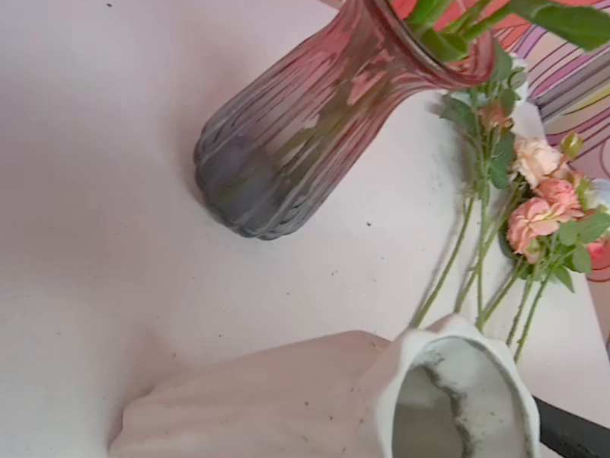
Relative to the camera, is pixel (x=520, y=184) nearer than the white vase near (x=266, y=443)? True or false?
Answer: false
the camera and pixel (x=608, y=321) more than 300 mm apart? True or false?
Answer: true
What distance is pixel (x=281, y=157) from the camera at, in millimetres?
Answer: 347 mm
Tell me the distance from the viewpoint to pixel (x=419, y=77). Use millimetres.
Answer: 271 mm
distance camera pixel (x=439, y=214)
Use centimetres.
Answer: 57.6 cm
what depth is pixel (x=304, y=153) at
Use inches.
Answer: 13.4 in
